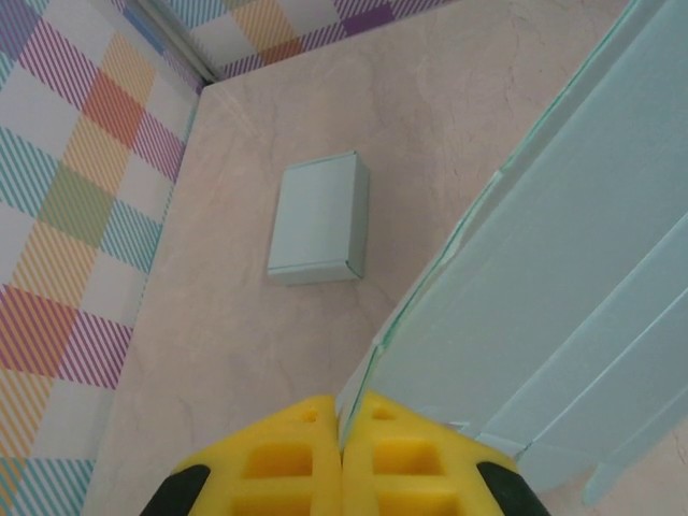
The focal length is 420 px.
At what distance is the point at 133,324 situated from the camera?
616 millimetres

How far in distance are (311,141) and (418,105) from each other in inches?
6.27

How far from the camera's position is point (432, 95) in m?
0.555

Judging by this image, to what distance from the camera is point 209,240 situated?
613 mm

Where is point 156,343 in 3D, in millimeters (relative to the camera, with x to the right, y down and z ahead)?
(-246, 114, 569)

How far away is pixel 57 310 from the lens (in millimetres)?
520

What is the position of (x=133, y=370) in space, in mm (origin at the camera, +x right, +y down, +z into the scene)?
(-275, 149, 564)

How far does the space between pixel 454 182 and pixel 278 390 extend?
0.307 meters

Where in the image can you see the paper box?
(559, 269)

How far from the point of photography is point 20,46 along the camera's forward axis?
1.728ft

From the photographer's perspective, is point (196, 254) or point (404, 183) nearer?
point (404, 183)

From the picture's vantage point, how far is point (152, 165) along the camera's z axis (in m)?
0.694

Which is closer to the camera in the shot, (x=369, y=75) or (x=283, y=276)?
(x=283, y=276)

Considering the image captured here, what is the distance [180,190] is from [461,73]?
1.521 ft

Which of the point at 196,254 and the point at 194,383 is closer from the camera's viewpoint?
the point at 194,383

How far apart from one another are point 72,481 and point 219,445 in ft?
1.908

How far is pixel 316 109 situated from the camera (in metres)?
0.638

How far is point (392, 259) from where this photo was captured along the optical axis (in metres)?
0.474
